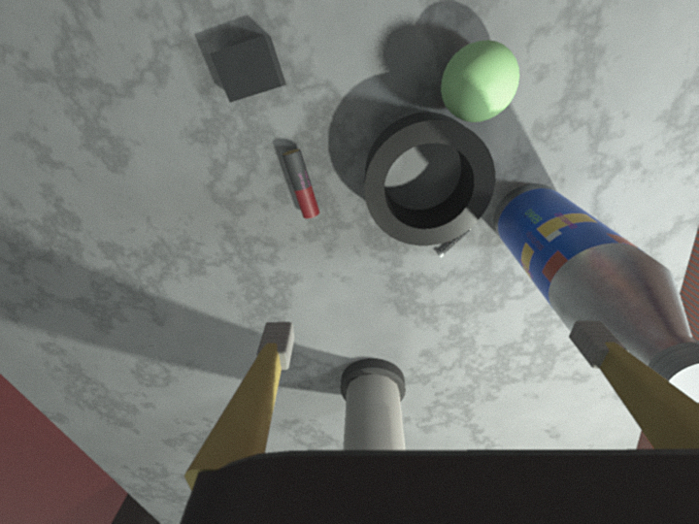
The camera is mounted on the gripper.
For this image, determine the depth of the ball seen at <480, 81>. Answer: Approx. 0.244 metres
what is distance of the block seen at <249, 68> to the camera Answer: Approx. 0.277 metres
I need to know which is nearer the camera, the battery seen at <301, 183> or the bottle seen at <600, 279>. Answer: The bottle
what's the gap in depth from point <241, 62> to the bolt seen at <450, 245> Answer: Approx. 0.090 metres
